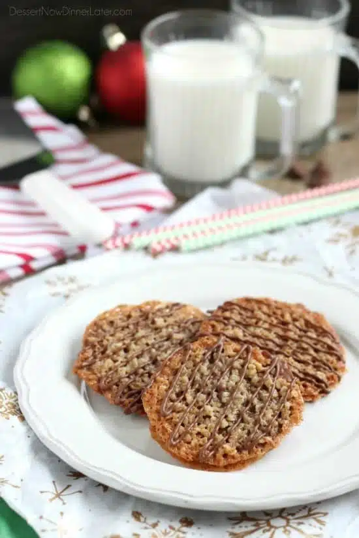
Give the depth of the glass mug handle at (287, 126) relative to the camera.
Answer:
94.2 cm.
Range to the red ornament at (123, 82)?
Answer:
102.8 cm.
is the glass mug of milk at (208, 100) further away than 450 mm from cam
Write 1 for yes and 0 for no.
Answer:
1
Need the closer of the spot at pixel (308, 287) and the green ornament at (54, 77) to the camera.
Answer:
The spot at pixel (308, 287).
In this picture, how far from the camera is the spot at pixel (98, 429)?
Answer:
70.7 cm.
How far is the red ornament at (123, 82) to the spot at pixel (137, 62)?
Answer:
2.2 cm.
